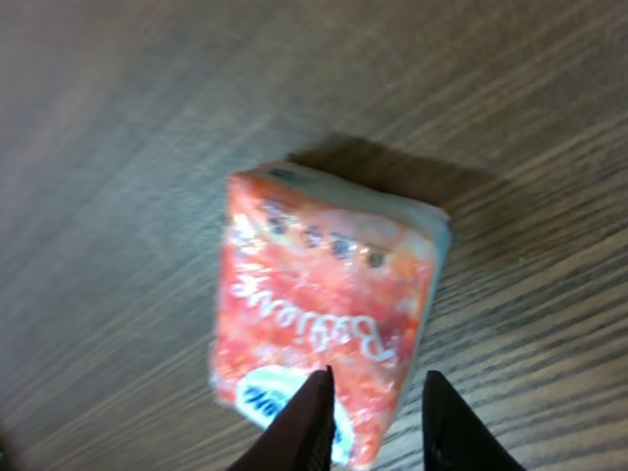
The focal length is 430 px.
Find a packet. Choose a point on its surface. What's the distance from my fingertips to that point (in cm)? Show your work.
Where the fingertips would meet: at (377, 390), depth ≈ 9.5 cm
Packet: at (336, 246), depth ≈ 9.6 cm
Forward = object depth − fingertip depth = 9.6 − 9.5 = 0.1 cm
Right of the fingertips ≈ -0.9 cm
Down from the fingertips ≈ -3.2 cm
Straight-line distance = √(forward² + right² + down²) = √(0.1² + (-0.9)² + (-3.2)²) = 3.3 cm
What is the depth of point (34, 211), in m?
0.164
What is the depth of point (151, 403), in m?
0.175
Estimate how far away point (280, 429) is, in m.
0.066
